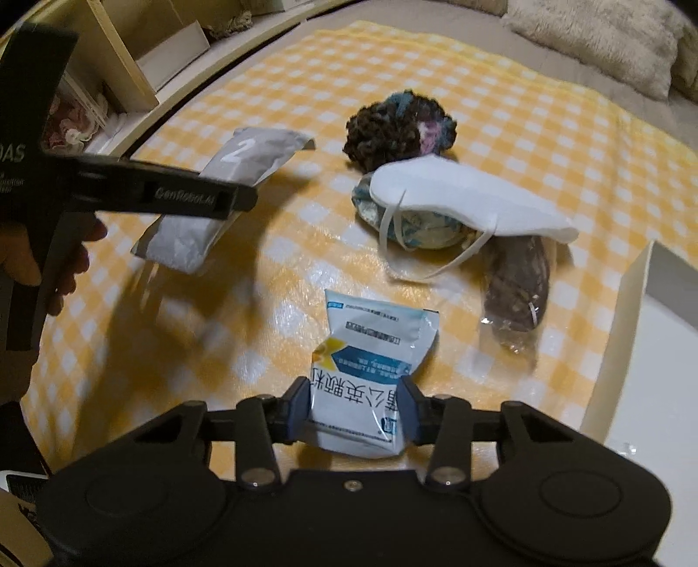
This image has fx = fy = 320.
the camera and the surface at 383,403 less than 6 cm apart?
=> no
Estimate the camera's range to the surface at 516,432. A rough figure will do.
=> From the viewpoint of this photo, the surface at 516,432 is 7 cm away.
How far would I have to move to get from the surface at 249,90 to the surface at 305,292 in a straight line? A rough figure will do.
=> Measured in 3D, the distance from the surface at 249,90 to the surface at 305,292 is 33 cm.
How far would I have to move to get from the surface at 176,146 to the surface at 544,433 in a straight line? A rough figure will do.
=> The surface at 544,433 lies at a distance from the surface at 176,146 of about 42 cm.
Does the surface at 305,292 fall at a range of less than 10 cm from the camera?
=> no
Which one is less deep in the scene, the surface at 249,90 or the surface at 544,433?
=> In the depth comparison of the surface at 249,90 and the surface at 544,433, the closer one is the surface at 544,433.
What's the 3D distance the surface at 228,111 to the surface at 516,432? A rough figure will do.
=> The distance of the surface at 228,111 from the surface at 516,432 is about 43 cm.
